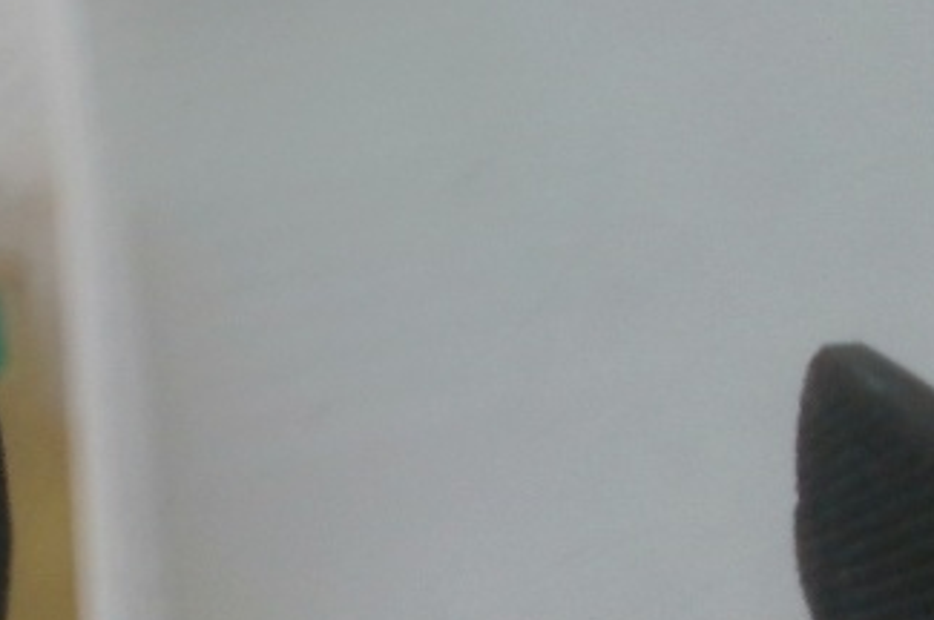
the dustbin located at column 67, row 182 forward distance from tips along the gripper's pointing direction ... 19.2 cm
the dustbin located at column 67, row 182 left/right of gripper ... Left
